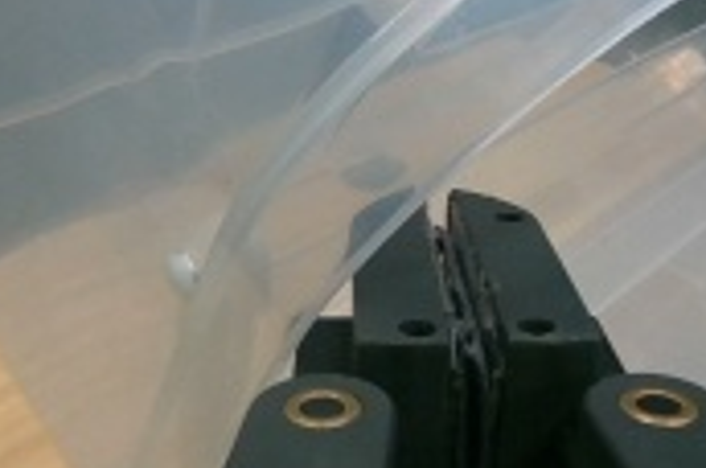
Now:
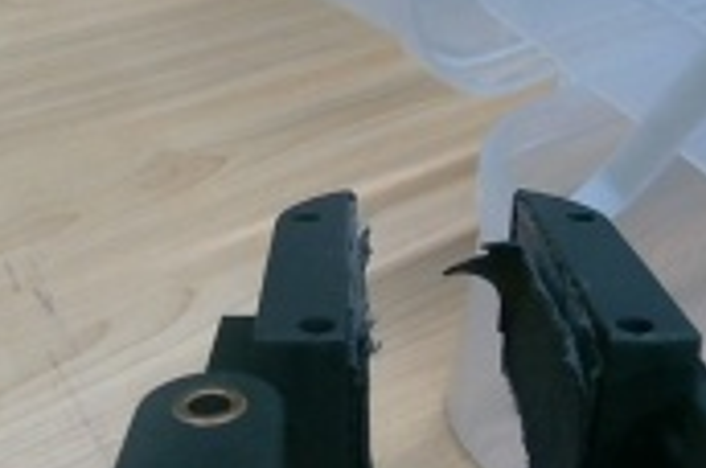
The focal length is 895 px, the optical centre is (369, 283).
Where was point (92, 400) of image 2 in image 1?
out of view
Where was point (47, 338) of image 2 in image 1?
out of view
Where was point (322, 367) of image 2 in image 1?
on the gripper
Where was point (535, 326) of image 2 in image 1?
on the gripper
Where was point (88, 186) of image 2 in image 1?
out of view
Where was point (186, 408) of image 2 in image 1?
on the gripper
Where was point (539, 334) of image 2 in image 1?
on the gripper
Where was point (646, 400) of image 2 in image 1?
on the gripper
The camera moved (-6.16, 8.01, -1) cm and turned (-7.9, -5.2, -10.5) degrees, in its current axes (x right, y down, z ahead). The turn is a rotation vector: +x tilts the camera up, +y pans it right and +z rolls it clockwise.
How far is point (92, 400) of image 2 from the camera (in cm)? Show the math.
Same point in image 1: out of view, so can't triangulate
Estimated depth: about 28.9 cm
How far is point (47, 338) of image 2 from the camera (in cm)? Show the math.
Same point in image 1: out of view, so can't triangulate
Estimated depth: about 30.5 cm
